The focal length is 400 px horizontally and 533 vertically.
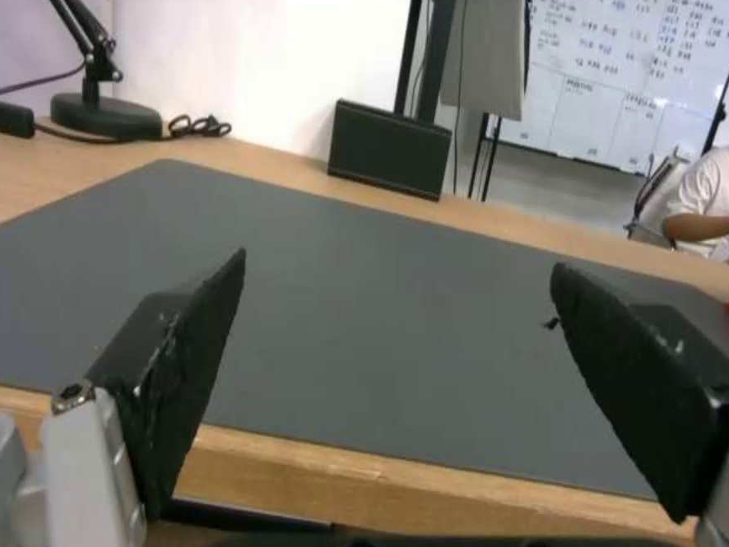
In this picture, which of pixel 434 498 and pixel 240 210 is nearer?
pixel 434 498

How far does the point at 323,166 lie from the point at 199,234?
0.424 m

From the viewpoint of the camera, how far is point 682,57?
8.593 feet

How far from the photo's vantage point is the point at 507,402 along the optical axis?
256 mm

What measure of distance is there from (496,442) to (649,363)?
14.6 cm

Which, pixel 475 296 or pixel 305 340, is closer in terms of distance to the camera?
pixel 305 340

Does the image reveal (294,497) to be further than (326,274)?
No

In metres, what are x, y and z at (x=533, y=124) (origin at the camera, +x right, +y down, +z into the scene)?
(1.152, -0.762, 2.700)

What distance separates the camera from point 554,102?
2.670m

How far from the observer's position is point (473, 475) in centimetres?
20.4

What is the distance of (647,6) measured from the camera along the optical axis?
2525 millimetres

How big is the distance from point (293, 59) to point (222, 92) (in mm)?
148

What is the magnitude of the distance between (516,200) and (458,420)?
3030 millimetres

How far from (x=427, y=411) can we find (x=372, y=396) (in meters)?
0.033

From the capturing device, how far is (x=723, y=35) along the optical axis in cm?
257.0

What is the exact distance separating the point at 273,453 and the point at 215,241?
0.206 m

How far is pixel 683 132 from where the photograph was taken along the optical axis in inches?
108.75

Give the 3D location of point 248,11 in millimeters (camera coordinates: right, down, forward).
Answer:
(-220, -372, 748)

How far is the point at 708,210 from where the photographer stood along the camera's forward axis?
1783 millimetres

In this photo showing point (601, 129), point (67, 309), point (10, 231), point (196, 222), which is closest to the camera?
point (67, 309)

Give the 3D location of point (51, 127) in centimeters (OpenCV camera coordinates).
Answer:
(-44.2, -15.4, 55.6)

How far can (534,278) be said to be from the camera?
1.532 feet

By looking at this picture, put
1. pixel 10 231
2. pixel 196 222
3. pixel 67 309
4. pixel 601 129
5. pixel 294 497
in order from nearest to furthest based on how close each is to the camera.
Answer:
pixel 294 497 → pixel 67 309 → pixel 10 231 → pixel 196 222 → pixel 601 129
